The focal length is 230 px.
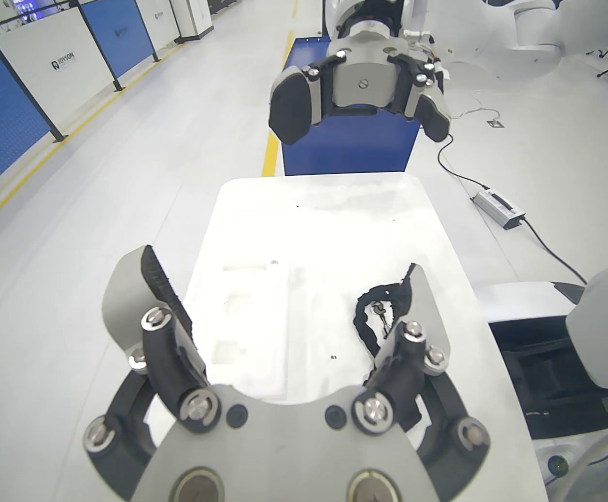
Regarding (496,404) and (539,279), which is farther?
(539,279)

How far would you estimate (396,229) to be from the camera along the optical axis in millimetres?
580

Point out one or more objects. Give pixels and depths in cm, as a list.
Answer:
- blue cabinet [346,149]: 72.1 cm
- lock [367,317]: 43.7 cm

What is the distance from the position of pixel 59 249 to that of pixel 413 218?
205.2cm

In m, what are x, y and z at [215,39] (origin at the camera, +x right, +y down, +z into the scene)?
(-1.858, -4.495, 4.580)

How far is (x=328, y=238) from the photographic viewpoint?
1.868 ft

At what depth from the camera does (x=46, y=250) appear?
1.35 metres

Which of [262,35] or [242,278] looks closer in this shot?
[242,278]

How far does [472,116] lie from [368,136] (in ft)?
7.36

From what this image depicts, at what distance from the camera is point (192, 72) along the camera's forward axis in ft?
10.94

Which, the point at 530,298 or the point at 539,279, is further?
the point at 539,279

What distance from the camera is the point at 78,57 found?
2.46m

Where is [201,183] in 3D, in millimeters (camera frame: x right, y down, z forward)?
(-771, -511, 1690)

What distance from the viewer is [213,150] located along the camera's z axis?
6.384ft

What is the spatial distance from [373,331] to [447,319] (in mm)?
147

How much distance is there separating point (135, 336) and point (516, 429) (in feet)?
1.69

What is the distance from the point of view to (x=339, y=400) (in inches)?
2.43

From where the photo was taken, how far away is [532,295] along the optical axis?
73.7 cm
